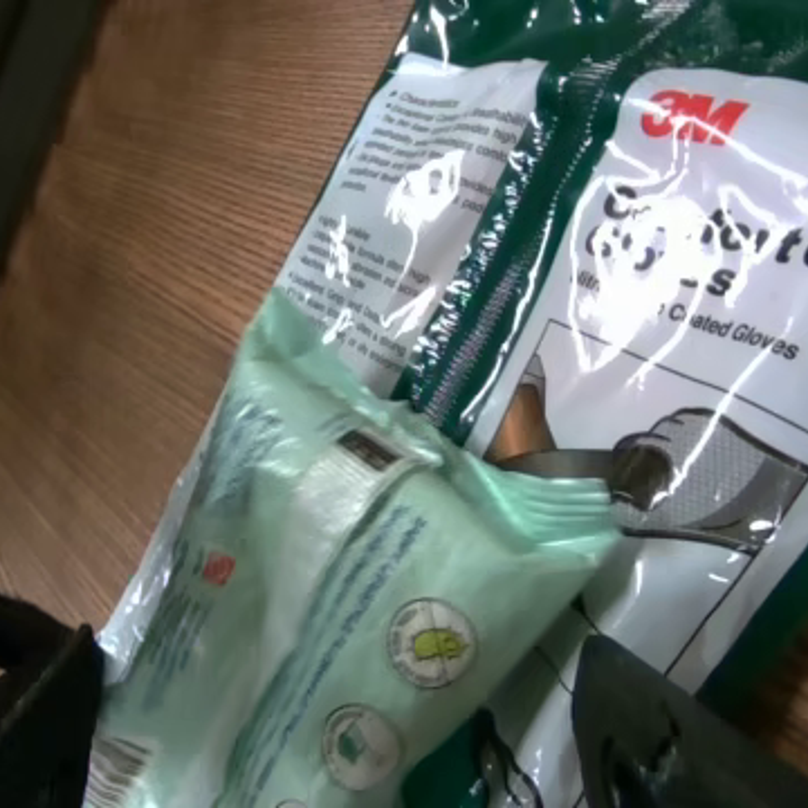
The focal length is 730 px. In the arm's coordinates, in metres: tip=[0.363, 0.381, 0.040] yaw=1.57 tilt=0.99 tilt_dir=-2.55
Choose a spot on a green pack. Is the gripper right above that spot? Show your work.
Green pack: pixel (371, 575)
Spot straight below the gripper: (394, 669)
Error right in the picture ~ -0.002 m
Error up in the picture ~ 0.013 m
Picture right, in the arm's axes = (cos(yaw), sin(yaw)) = (cos(1.57), sin(1.57)) = (0.001, 1.000)
Picture up, in the arm's axes = (-sin(yaw), cos(yaw)) = (-1.000, 0.001)
Move = error right * picture right + error up * picture up = -0.002 * (0.001, 1.000) + 0.013 * (-1.000, 0.001) = (-0.013, -0.002) m
Target = tip + move = (0.363, 0.381) + (-0.013, -0.002) = (0.350, 0.379) m
Distance to move = sqrt((-0.013)**2 + (-0.002)**2) = 0.013 m
Lined up (within 0.02 m)? 0.013 < 0.02, so yes
